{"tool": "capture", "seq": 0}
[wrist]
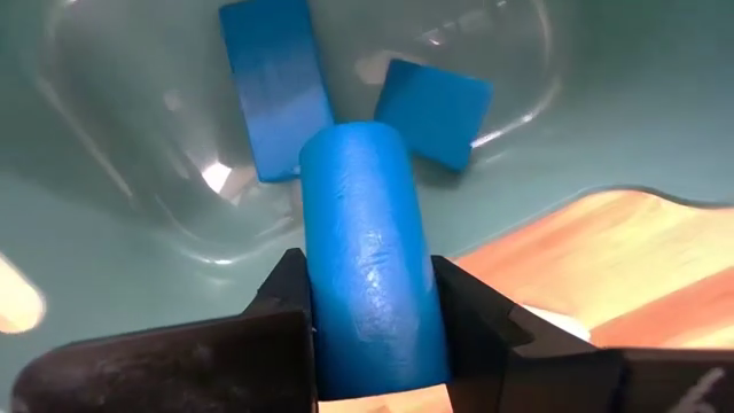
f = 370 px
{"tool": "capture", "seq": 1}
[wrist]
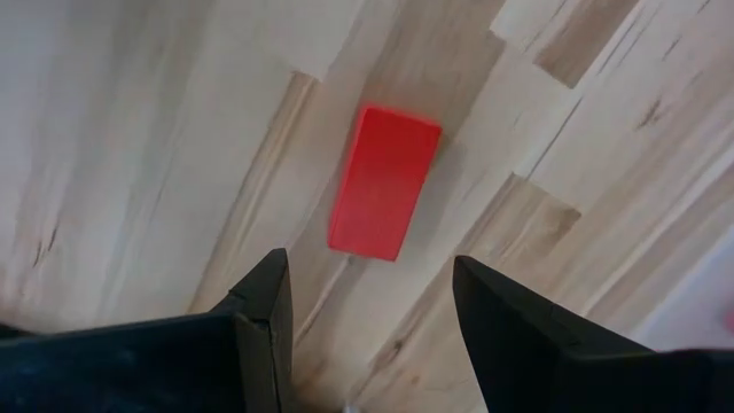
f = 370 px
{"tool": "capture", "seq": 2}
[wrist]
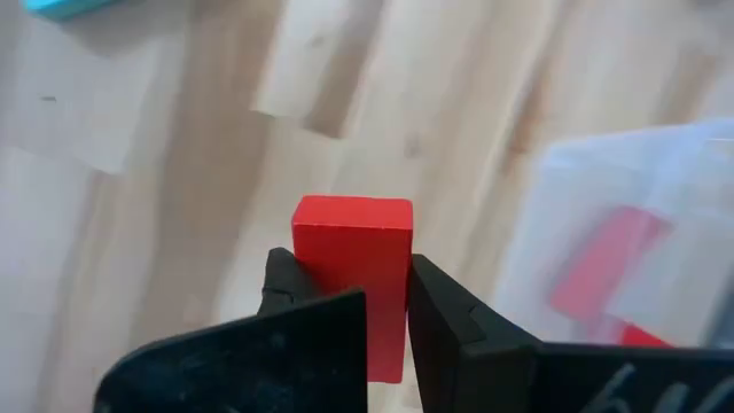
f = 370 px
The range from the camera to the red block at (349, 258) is 9 cm.
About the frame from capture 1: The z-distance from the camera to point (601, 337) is 6 cm.
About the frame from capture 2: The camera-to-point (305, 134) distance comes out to 18 cm.
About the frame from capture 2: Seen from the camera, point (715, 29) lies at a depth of 23 cm.
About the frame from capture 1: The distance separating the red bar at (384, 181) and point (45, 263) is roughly 16 cm.
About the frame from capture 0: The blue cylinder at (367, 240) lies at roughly 8 cm from the camera.
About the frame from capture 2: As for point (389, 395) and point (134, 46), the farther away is point (389, 395).
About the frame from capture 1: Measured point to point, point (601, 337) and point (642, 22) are 14 cm apart.
